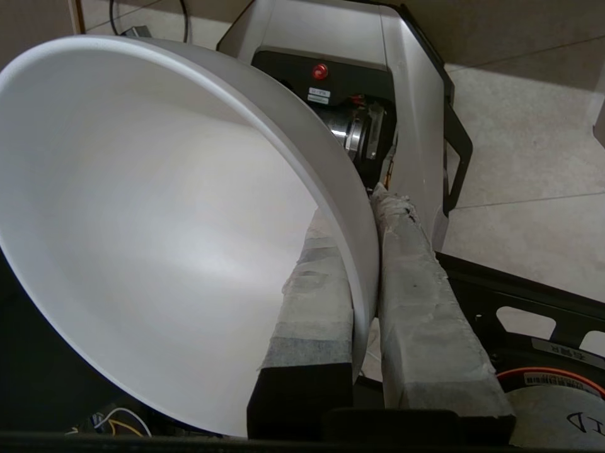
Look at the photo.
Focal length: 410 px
1. How far are the spot at (517, 214) and the spot at (530, 136) from each other in cm?
18.9
2. Camera distance of the spot at (530, 136) in cm?
85.5
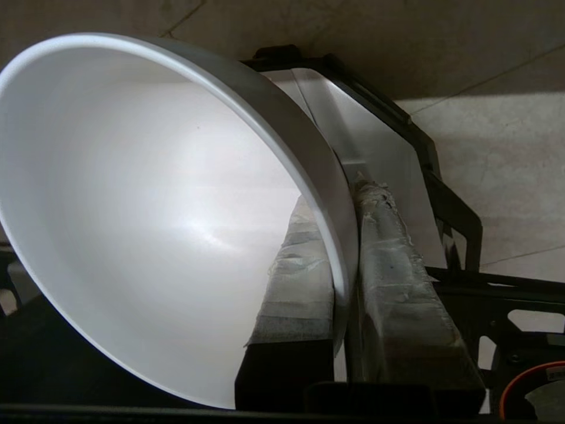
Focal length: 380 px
3. How far are the spot at (92, 93) and the spot at (519, 43) from each other in cm?
59.2
4. Camera distance of the spot at (519, 43) in cm?
51.2
